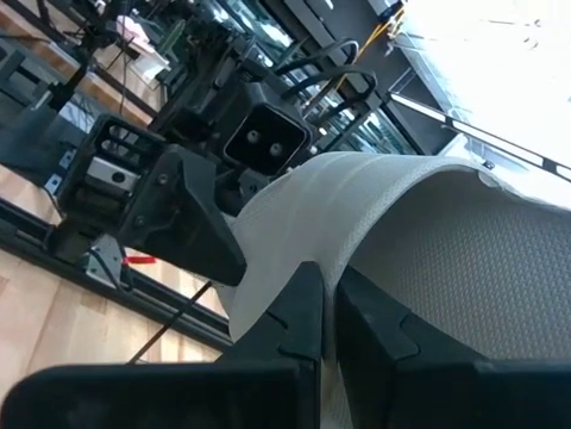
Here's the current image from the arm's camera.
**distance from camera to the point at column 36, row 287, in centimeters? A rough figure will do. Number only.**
49

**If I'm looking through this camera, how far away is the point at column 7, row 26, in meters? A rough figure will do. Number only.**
1.21

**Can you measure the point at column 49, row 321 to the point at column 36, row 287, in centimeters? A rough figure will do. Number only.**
5

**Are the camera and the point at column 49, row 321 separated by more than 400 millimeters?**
Yes.

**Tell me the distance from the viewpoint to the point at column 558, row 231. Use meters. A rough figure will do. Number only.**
0.13

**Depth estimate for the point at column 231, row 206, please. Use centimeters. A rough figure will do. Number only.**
23

